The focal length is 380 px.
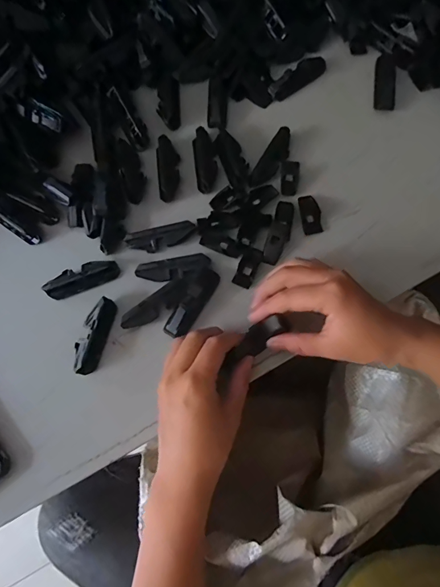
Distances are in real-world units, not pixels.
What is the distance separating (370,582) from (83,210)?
17.63 inches

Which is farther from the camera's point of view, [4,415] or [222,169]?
[222,169]

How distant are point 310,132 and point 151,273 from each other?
0.763 feet

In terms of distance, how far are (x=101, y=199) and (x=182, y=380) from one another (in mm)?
197

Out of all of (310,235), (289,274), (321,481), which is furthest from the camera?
(321,481)

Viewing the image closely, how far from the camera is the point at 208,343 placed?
309 mm

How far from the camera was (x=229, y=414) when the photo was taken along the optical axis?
0.309 m

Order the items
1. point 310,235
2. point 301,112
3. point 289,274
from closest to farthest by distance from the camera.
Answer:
point 289,274 < point 310,235 < point 301,112

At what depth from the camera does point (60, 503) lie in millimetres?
466

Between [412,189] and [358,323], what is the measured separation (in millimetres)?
187

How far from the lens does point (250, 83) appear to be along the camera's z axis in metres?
0.420

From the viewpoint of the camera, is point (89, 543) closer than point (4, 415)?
No

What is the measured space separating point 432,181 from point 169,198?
0.278 metres

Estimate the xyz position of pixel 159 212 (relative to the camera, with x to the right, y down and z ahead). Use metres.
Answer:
(-0.064, -0.086, 0.400)

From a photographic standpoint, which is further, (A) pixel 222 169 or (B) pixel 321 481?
(B) pixel 321 481

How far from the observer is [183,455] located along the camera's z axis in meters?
0.289

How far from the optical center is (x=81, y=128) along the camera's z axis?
0.422 meters

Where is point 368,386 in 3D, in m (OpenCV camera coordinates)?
(0.198, 0.124, 0.509)

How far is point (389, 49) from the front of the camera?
0.434 metres

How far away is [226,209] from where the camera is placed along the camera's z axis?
393mm

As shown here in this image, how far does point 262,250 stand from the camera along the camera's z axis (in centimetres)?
37.9

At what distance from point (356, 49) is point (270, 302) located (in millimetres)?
335

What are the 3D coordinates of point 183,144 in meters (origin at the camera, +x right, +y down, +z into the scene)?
(-0.040, -0.162, 0.415)
